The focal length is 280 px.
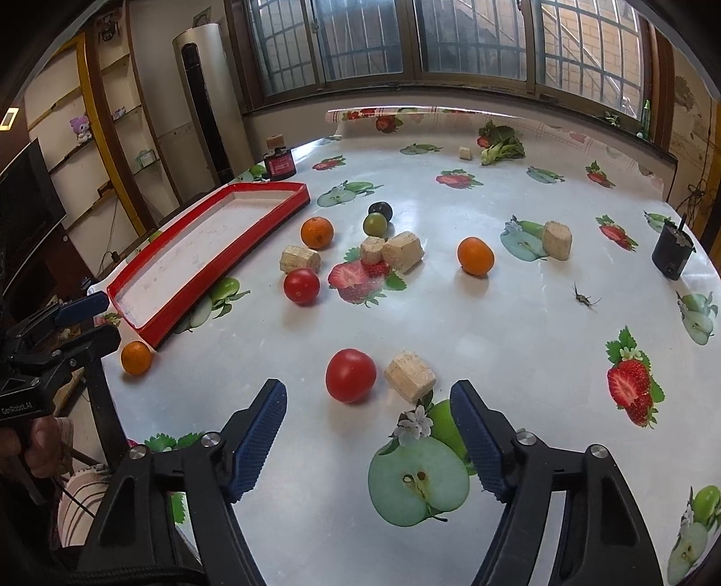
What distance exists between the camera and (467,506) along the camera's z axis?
0.395 feet

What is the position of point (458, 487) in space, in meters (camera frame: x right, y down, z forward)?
(0.052, 0.101, 0.129)

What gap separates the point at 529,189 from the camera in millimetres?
356

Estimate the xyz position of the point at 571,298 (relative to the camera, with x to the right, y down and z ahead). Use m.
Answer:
(0.188, -0.011, 0.206)

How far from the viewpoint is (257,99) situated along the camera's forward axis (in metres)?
1.575

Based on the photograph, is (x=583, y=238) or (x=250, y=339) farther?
(x=583, y=238)

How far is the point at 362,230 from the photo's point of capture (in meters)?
0.310

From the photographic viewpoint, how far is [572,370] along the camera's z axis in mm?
163

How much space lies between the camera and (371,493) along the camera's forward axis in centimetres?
13.4

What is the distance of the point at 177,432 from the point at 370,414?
0.154m

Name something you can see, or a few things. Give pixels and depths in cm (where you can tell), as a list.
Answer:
- green fruit (375,224): 28.1 cm
- tomato (350,375): 16.2 cm
- beige block (410,375): 16.0 cm
- black cup (673,255)

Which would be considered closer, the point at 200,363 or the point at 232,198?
the point at 200,363

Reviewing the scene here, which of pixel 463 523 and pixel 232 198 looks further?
pixel 232 198

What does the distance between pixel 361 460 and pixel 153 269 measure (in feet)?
1.333

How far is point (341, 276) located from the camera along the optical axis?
25.9 centimetres

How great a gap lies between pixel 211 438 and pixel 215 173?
7.292 ft

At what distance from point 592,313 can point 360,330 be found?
212 mm

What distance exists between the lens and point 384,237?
0.968 ft
